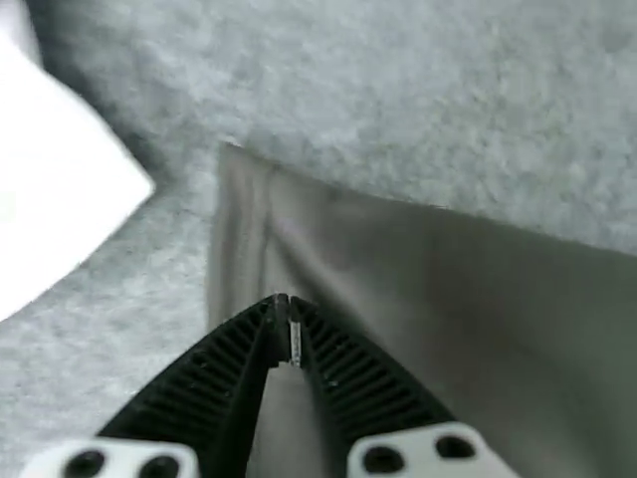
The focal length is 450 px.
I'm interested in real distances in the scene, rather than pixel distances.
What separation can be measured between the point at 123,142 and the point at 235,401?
0.314ft

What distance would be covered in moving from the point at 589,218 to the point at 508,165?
0.037m

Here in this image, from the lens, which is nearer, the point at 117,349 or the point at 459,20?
the point at 459,20

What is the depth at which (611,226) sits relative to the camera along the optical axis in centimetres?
16.1

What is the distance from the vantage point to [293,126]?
14.6 cm

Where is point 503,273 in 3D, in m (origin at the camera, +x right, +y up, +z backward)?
(0.069, -0.014, -0.159)

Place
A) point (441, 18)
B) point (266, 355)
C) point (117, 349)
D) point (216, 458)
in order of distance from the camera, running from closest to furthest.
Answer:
point (216, 458)
point (266, 355)
point (441, 18)
point (117, 349)

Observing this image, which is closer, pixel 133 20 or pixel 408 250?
pixel 133 20

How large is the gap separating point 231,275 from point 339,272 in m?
0.038

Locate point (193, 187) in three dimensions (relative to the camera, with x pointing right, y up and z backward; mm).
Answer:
(-38, 15, -152)

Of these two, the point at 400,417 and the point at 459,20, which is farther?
the point at 459,20

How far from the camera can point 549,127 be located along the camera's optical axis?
14.8cm

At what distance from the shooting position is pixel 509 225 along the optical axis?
15.7 centimetres

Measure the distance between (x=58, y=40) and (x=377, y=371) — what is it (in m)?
0.131

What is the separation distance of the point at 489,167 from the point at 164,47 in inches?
4.34

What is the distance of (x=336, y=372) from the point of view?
96mm

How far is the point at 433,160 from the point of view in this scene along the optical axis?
0.495 feet

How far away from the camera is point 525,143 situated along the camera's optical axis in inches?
5.90

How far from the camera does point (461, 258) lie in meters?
0.158

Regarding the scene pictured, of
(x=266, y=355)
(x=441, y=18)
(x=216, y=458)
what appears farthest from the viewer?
(x=441, y=18)

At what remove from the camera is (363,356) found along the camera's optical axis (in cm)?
10.1

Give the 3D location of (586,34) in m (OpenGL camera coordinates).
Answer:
(0.086, 0.061, -0.139)
